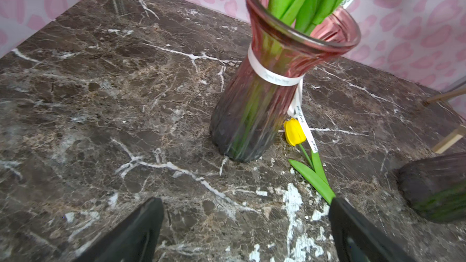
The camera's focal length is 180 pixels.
Operator: How far is the flower at (294, 132) beyond where the jaws currently end, along the gripper axis (cm)? Reply in plain English.
Robot: Along where the gripper points, the separation between its tips and the flower at (294, 132) is 19.1 centimetres.
Operator: Does the flower at (294, 132) sit on the left-hand side of the gripper in this picture?
Robot: No.
